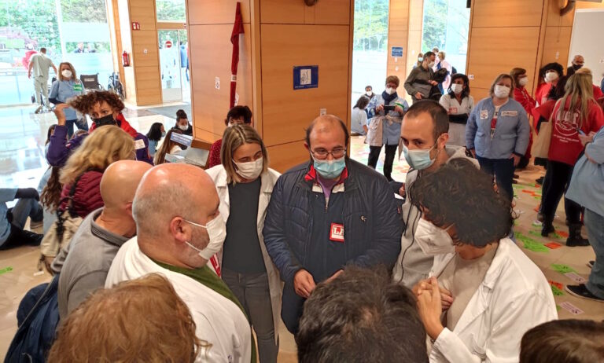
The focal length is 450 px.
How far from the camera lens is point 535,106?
7.57 m

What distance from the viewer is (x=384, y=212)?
2.41 meters

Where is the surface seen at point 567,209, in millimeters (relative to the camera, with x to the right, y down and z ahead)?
(3033, 319, 5090)

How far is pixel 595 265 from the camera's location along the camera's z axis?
13.0ft

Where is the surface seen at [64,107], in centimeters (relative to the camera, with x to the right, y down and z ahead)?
(-221, -69, 414)

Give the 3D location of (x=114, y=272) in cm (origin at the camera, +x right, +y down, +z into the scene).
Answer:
(-67, 32, 159)

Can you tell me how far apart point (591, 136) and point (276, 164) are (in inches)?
131

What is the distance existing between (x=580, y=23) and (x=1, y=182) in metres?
11.0

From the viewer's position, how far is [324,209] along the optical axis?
2.41 metres

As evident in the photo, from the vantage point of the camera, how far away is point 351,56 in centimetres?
562

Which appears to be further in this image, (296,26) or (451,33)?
(451,33)

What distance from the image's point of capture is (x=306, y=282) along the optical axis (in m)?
2.32

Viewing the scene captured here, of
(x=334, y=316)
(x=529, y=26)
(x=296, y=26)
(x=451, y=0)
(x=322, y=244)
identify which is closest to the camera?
(x=334, y=316)

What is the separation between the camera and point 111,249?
1807 mm

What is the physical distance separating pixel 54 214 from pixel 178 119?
314 centimetres

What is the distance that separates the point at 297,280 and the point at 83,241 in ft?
3.49

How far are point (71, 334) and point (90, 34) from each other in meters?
17.9

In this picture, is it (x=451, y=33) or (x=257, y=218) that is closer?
(x=257, y=218)

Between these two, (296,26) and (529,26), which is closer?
(296,26)

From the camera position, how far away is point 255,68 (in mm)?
4684

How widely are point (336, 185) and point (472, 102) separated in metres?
5.08

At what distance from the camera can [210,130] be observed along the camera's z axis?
221 inches

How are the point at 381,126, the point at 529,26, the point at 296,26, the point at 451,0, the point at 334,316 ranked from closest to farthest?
the point at 334,316, the point at 296,26, the point at 381,126, the point at 529,26, the point at 451,0
